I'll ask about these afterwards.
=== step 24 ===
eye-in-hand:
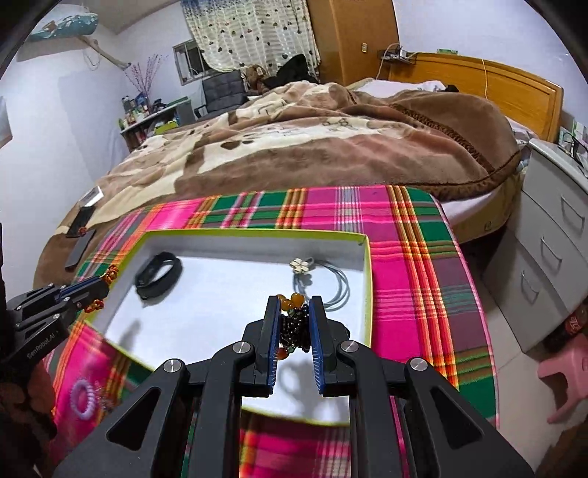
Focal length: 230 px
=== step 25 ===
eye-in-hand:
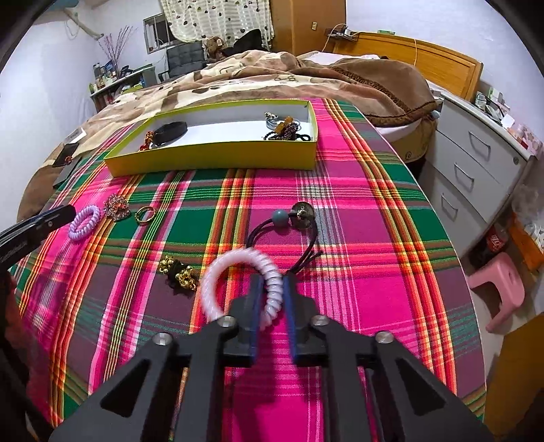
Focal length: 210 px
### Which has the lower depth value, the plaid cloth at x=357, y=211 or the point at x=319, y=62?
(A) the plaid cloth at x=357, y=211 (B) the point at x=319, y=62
(A)

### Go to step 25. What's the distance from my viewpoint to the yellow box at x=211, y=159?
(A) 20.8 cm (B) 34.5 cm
(A)

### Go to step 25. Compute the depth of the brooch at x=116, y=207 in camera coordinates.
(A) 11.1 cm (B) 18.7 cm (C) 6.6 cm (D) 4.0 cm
(B)

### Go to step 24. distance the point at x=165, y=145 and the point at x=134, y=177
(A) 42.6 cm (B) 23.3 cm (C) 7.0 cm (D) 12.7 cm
(A)

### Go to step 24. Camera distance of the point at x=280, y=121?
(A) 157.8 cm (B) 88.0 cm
(B)

